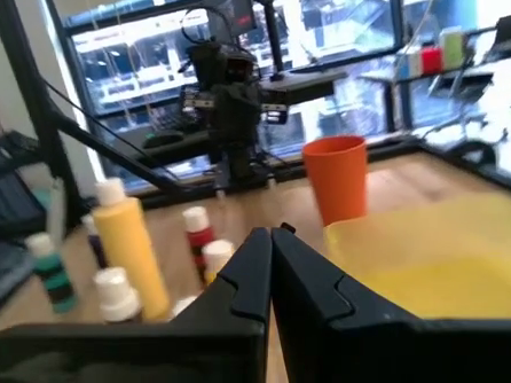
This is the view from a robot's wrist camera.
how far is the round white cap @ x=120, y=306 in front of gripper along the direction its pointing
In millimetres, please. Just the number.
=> 169
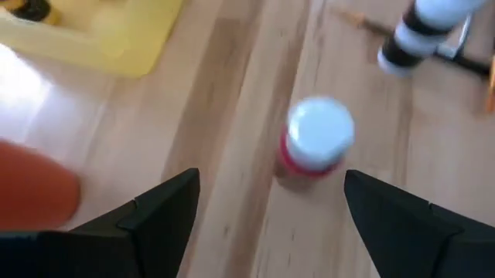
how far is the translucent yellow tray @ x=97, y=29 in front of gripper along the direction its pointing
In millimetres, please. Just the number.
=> 178
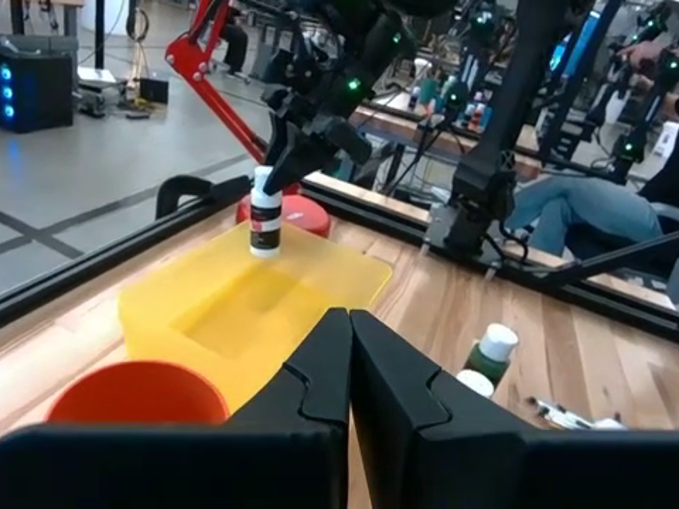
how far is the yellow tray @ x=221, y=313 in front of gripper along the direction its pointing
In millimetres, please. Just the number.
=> 355
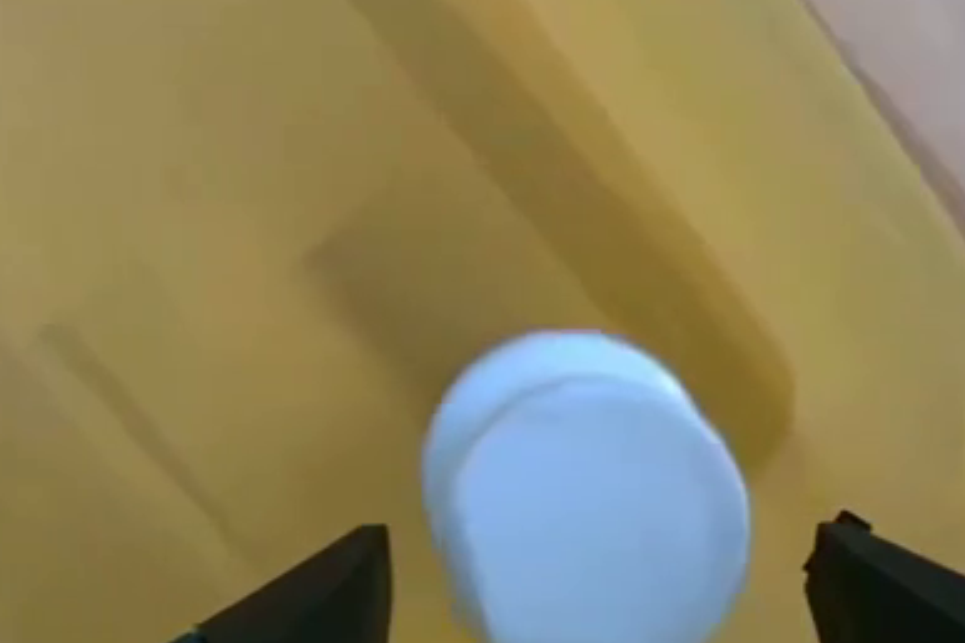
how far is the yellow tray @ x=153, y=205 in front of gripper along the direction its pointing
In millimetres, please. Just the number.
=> 68
